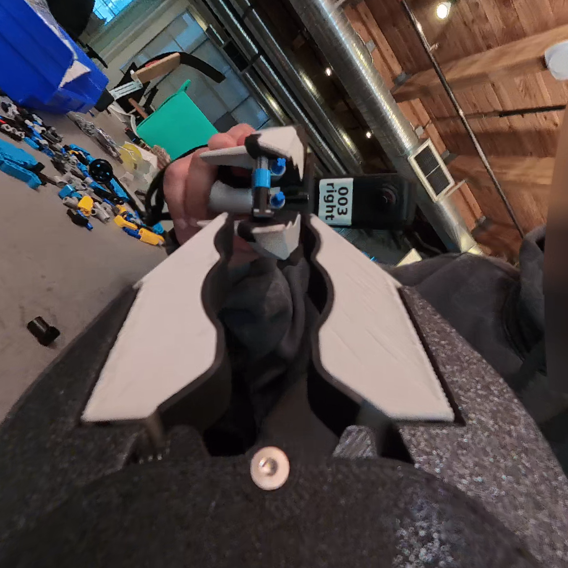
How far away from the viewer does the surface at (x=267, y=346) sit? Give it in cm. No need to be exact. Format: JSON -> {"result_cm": 44}
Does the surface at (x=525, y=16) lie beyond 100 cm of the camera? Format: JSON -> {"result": true}
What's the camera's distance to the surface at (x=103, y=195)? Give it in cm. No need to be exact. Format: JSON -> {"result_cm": 43}
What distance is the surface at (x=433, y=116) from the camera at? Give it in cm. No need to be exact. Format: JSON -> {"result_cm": 409}
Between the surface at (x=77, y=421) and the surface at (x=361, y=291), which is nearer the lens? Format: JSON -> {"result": "surface at (x=77, y=421)"}
